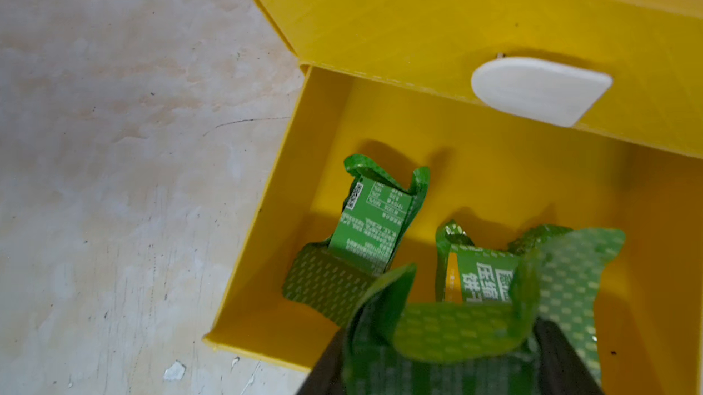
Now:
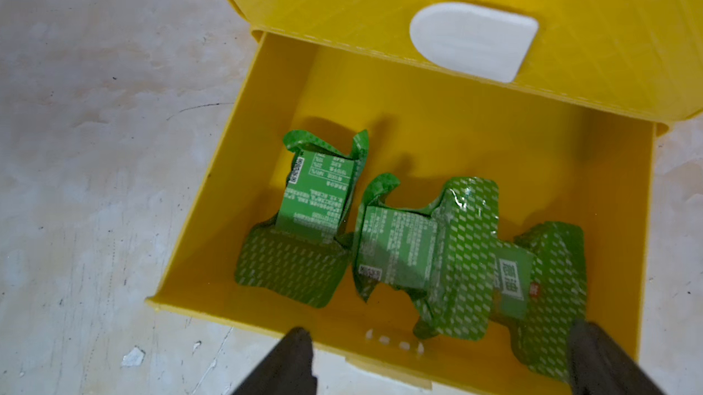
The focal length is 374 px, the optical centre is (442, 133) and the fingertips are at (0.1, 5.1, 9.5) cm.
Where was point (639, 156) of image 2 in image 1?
[694, 191]
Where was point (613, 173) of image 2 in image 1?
[663, 203]
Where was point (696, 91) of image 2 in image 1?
out of view
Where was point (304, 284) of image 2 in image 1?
[347, 309]
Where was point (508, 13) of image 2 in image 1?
[581, 68]
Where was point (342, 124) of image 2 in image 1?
[398, 149]
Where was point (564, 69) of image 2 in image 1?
[626, 112]
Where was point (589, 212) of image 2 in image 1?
[632, 237]
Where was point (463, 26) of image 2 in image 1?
[532, 79]
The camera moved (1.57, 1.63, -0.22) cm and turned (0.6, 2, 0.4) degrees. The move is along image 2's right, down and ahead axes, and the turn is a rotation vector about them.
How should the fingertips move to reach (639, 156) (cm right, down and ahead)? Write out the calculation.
Match in image 1: (694, 191)
Lens distortion: small
Without the rotation = (694, 191) rotated by (-0.6, -2, -0.4) degrees = (676, 192)
Shift in x = 676 - 639 = 37 px
Pixels from centre = 676 - 442 = 234 px
Depth = (focal length * move right - pixels from centre * move ahead) / shift = (374 * 1.57 - 234 * (-0.22)) / 37 = (587.18 - (-51.48)) / 37 = 638.66 / 37 = 17.3 cm
Right of the camera = (x - centre x) * depth / focal length = (639 - 442) * 17.3 / 374 = 9.1 cm
Down from the camera = (y - centre y) * depth / focal length = (156 - 133) * 17.3 / 374 = 1.1 cm
From the fingertips = (right, down, depth) - fingertips = (9.1, 1.1, 17.3) - (0.1, 5.1, 9.5) = (9.0, -4.0, 7.8) cm
Between the fingers? no
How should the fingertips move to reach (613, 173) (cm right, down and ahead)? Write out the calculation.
Match in image 1: (663, 203)
Lens distortion: small
Without the rotation = (663, 203) rotated by (-0.6, -2, -0.4) degrees = (647, 204)
Shift in x = 647 - 613 = 34 px
Pixels from centre = 647 - 442 = 205 px
Depth = (focal length * move right - pixels from centre * move ahead) / shift = (374 * 1.57 - 205 * (-0.22)) / 34 = (587.18 - (-45.1)) / 34 = 632.28 / 34 = 18.6 cm
Right of the camera = (x - centre x) * depth / focal length = (613 - 442) * 18.6 / 374 = 8.5 cm
Down from the camera = (y - centre y) * depth / focal length = (173 - 133) * 18.6 / 374 = 2.0 cm
From the fingertips = (right, down, depth) - fingertips = (8.5, 2.0, 18.6) - (0.1, 5.1, 9.5) = (8.4, -3.1, 9.1) cm
Between the fingers? no
